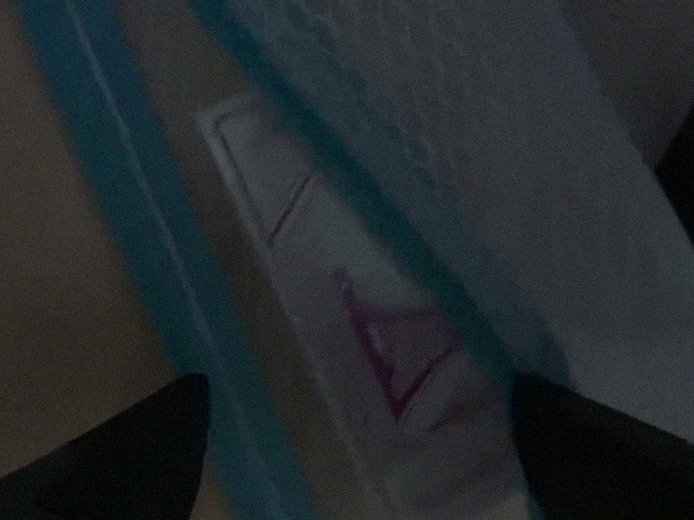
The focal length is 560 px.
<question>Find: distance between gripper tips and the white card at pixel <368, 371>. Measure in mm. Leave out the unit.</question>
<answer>14</answer>
